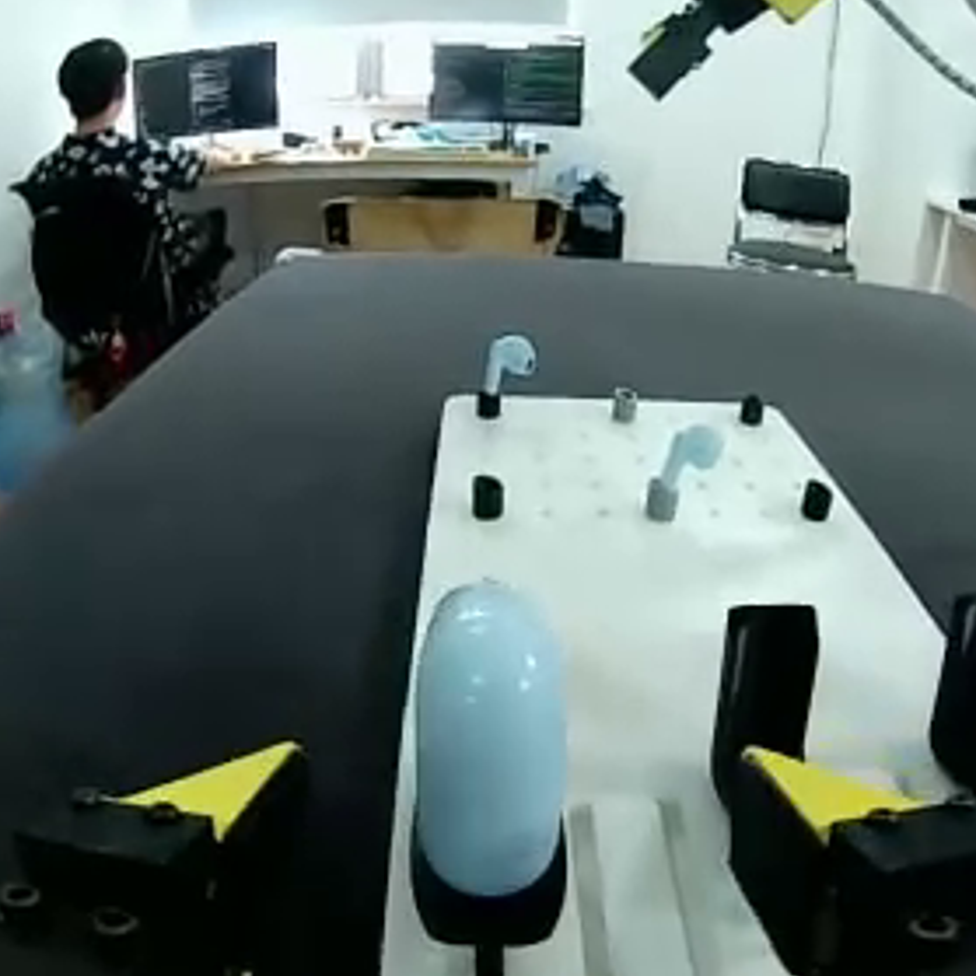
- the pale blue earbud case at [494, 732] aperture needed: 0.9 inches.
- farthest of the pale blue earbud case at [494, 732] and the white board at [634, 592]: The white board.
